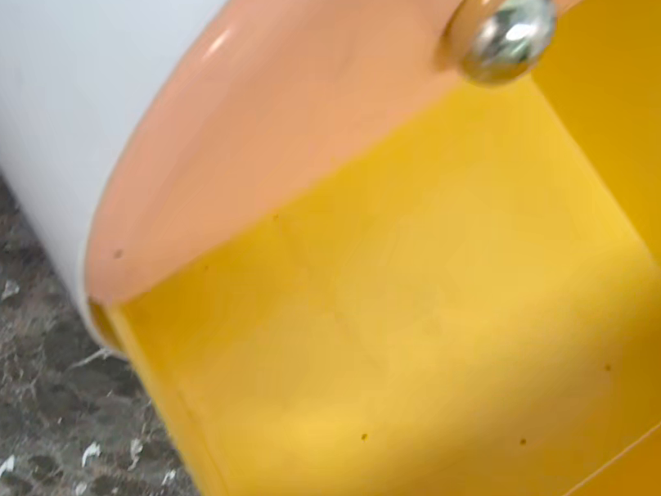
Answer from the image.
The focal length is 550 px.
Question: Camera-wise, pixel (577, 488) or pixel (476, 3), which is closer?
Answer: pixel (476, 3)

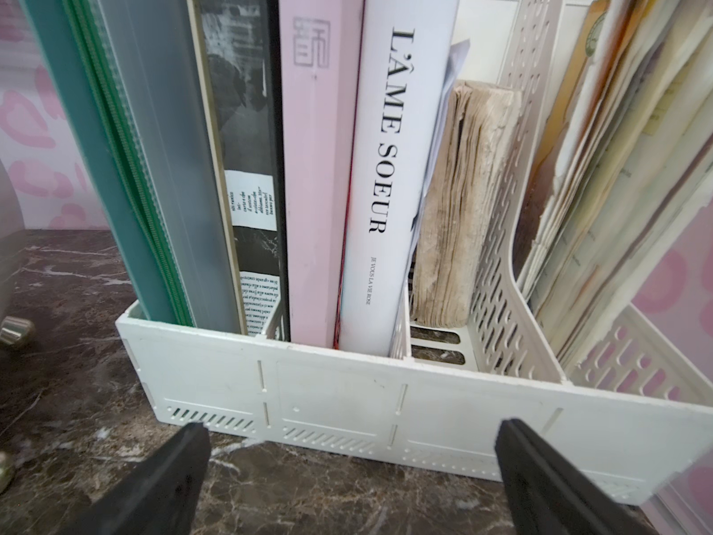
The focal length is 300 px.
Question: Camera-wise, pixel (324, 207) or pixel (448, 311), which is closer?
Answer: pixel (324, 207)

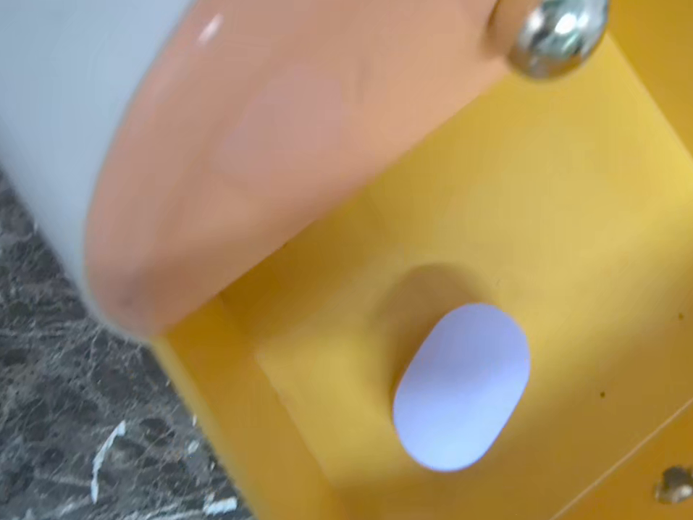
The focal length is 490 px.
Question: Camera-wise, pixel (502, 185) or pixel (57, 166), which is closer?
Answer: pixel (57, 166)

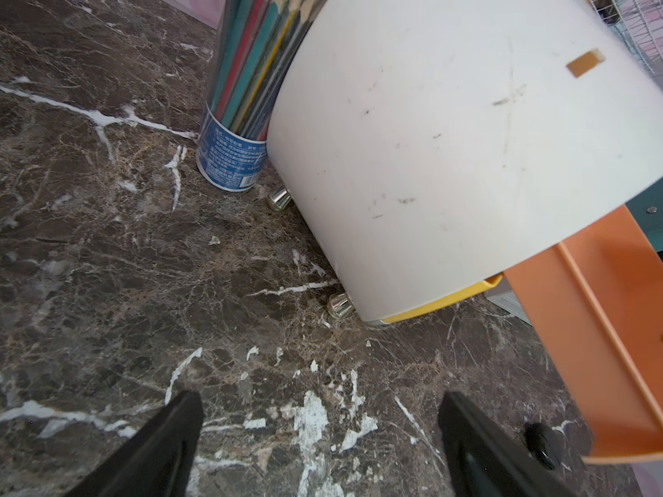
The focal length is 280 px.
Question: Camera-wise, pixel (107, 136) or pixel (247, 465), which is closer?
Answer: pixel (247, 465)

